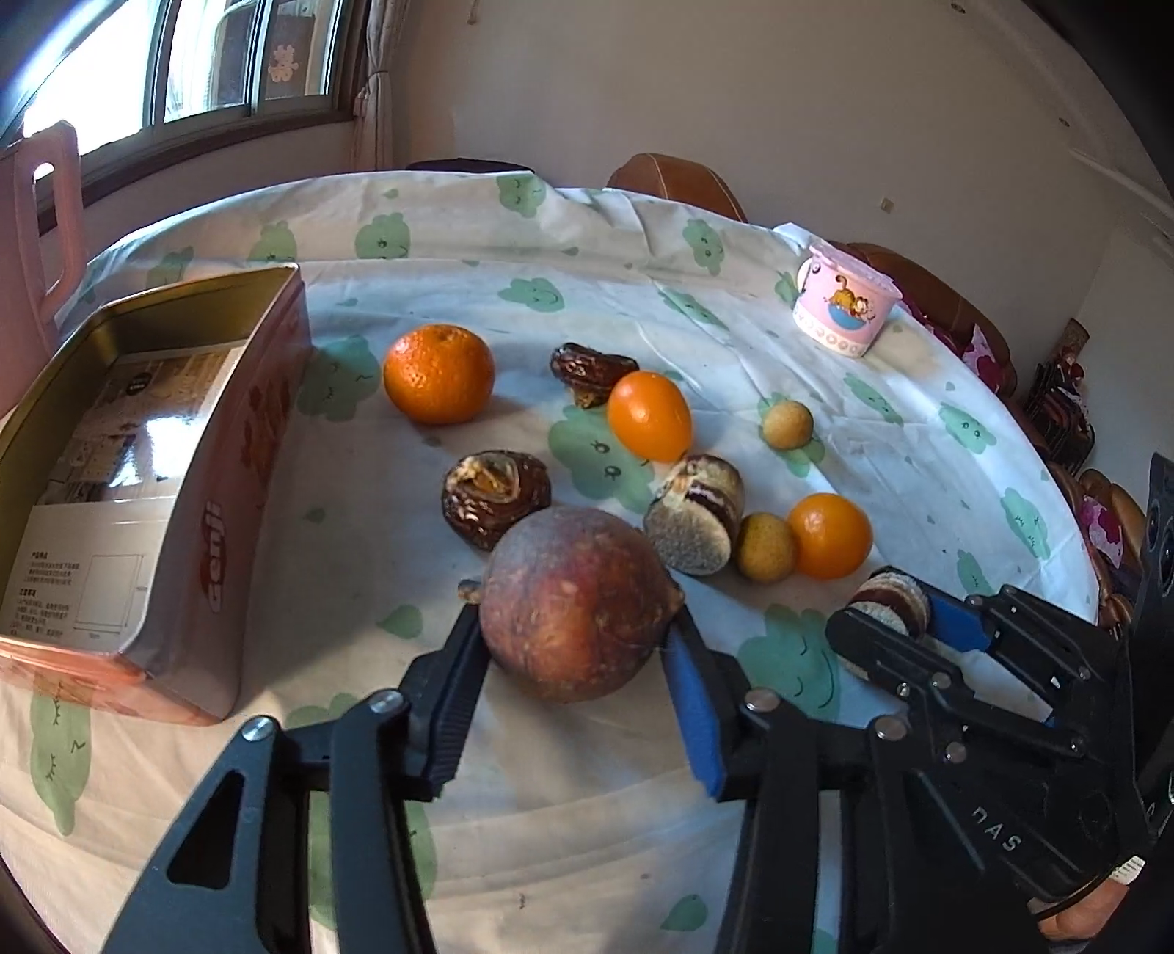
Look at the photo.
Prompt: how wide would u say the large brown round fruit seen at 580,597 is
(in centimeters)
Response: 4.3

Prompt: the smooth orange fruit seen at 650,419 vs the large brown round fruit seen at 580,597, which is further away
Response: smooth orange fruit

